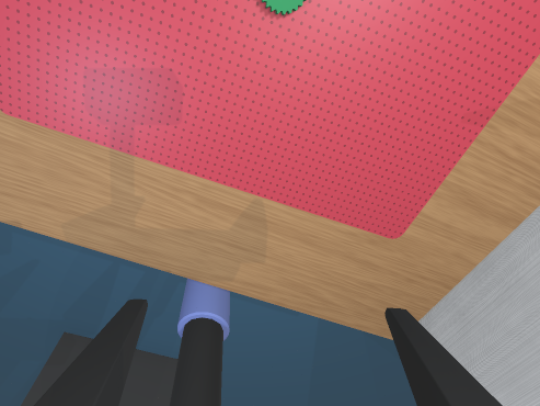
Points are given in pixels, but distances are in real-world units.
Question: How far from the spot at (66,311) is the spot at (353,398)?
Answer: roughly 1668 millimetres

Question: The spot at (188,311) to the spot at (148,35), how far?
Answer: roughly 393 millimetres

Question: How far is the spot at (106,226) from where the picture was taken?
Answer: roughly 406 millimetres

Question: Between the spot at (188,311) and the spot at (128,3), which is at greater depth?
Answer: the spot at (188,311)

